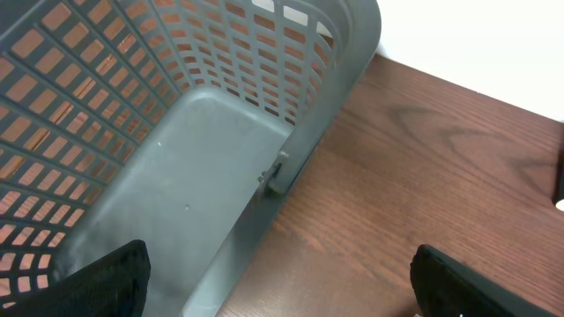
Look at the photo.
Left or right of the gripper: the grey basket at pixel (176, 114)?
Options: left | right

left

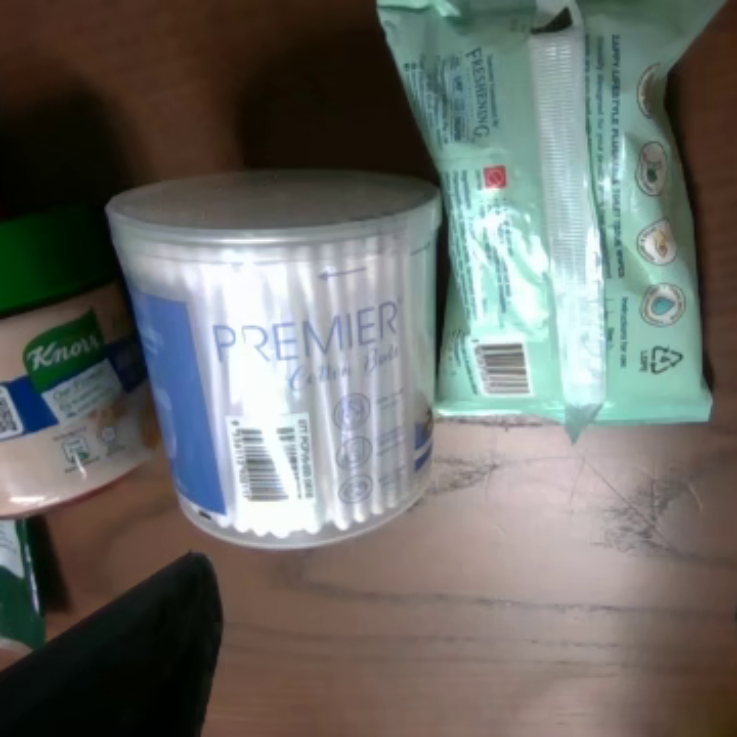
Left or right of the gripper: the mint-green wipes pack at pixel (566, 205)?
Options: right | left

right

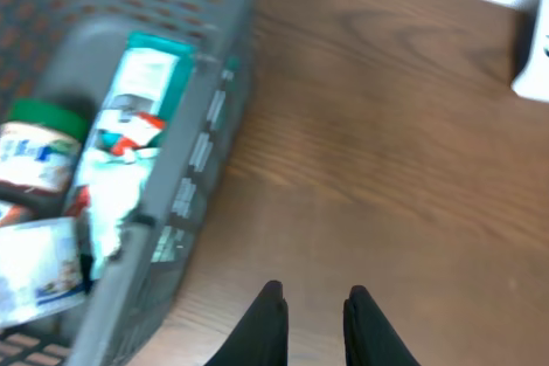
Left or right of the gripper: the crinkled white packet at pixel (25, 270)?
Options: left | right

left

